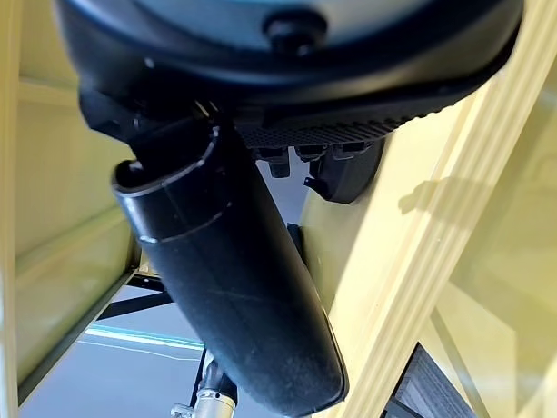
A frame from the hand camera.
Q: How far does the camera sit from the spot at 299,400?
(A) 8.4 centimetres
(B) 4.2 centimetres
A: (A) 8.4 centimetres
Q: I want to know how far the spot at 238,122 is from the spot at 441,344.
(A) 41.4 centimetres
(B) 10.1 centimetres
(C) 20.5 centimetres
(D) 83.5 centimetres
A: (D) 83.5 centimetres
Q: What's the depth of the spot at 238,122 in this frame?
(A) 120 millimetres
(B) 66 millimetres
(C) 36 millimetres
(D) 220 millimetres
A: (B) 66 millimetres
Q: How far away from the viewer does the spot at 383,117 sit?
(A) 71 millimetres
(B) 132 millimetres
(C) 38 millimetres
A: (A) 71 millimetres
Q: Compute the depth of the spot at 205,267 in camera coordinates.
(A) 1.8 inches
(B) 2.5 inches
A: (B) 2.5 inches
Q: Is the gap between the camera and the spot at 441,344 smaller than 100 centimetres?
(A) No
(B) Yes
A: (B) Yes
